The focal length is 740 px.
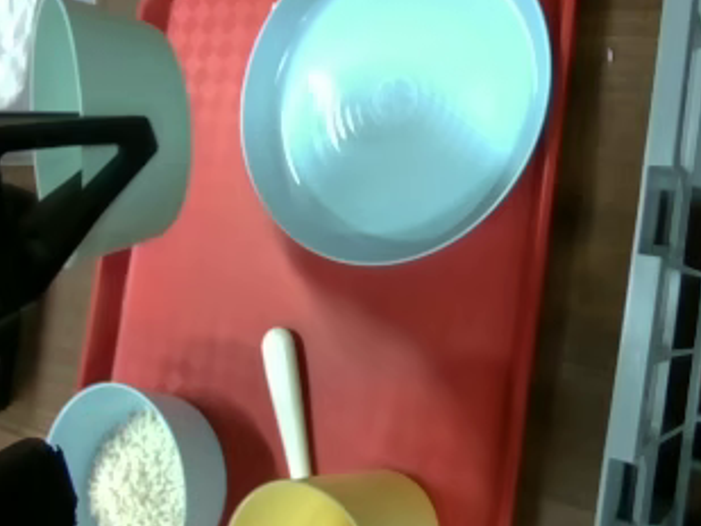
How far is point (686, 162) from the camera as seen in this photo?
23.2 cm

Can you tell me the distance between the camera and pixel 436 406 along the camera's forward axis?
0.37 metres

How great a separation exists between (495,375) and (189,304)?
204mm

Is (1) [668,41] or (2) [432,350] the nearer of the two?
(1) [668,41]

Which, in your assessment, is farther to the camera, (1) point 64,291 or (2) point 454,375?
(1) point 64,291

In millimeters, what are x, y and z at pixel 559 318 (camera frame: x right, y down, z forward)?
(99, 26, 342)

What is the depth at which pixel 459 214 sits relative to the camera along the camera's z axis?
0.37 metres

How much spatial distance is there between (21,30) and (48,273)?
1.148ft

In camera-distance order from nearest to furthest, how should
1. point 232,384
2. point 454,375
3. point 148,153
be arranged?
1. point 148,153
2. point 454,375
3. point 232,384

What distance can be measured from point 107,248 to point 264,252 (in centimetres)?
13.8

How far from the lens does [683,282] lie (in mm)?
286

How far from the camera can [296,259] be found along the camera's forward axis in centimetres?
42.6

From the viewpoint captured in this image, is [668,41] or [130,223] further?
[130,223]

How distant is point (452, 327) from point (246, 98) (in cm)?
17.8

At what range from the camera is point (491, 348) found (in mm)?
358

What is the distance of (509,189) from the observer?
33.5cm

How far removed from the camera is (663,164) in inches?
8.90

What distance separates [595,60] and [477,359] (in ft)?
0.51

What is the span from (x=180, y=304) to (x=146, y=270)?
0.126 ft

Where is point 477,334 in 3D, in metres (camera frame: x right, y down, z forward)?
(0.063, 0.035, 0.362)

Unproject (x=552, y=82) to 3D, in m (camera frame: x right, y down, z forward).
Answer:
(0.096, -0.086, 0.339)

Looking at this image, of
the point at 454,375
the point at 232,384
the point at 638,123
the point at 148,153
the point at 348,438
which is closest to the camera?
the point at 148,153

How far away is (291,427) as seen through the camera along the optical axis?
1.342 feet
